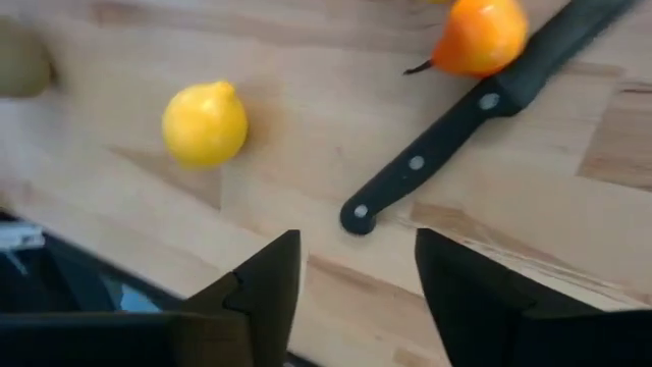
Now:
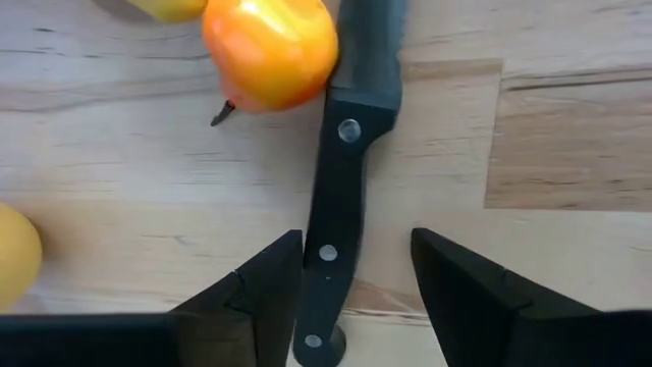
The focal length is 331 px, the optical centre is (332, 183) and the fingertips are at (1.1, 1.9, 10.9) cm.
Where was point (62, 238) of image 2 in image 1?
[259, 131]
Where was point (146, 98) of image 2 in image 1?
[371, 49]
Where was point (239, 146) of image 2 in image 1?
[416, 92]
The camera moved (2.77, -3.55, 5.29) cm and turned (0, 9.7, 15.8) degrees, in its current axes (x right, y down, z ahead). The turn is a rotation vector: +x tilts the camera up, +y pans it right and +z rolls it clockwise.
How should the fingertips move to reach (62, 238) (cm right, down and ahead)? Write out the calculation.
Match in image 1: (259, 131)
Lens distortion: small
Corrected for the turn = (259, 131) rotated by (0, -9.7, -15.8) degrees = (186, 159)
Shift in x = 186 − 62 = 124 px
Pixels from centre = 186 − 332 = -146 px
Depth = (focal length × move right − pixels from centre × move ahead) ÷ shift = (331 × 2.77 − (-146) × 5.29) ÷ 124 = (916.87 − (-772.34)) ÷ 124 = 1689.21 ÷ 124 = 13.6 cm
Right of the camera ≈ -11.3 cm
Down from the camera ≈ 2.3 cm
Offset = (right, down, depth) − fingertips = (-11.3, 2.3, 13.6) − (1.1, 1.9, 10.9) = (-12.4, 0.4, 2.7) cm
Between the fingers? no
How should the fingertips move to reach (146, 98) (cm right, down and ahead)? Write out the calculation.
Match in image 1: (371, 49)
Lens distortion: small
Corrected for the turn = (371, 49) rotated by (0, -9.7, -15.8) degrees = (277, 51)
Shift in x = 277 − 146 = 131 px
Pixels from centre = 277 − 332 = -55 px
Depth = (focal length × move right − pixels from centre × move ahead) ÷ shift = (331 × 2.77 − (-55) × 5.29) ÷ 131 = (916.87 − (-290.95)) ÷ 131 = 1207.82 ÷ 131 = 9.2 cm
Right of the camera = (x − centre x) × depth ÷ focal length = (146 − 332) × 9.2 ÷ 331 = -5.2 cm
Down from the camera = (y − centre y) × depth ÷ focal length = (98 − 183) × 9.2 ÷ 331 = -2.4 cm
Offset = (right, down, depth) − fingertips = (-5.2, -2.4, 9.2) − (1.1, 1.9, 10.9) = (-6.3, -4.3, -1.7) cm
Between the fingers? no
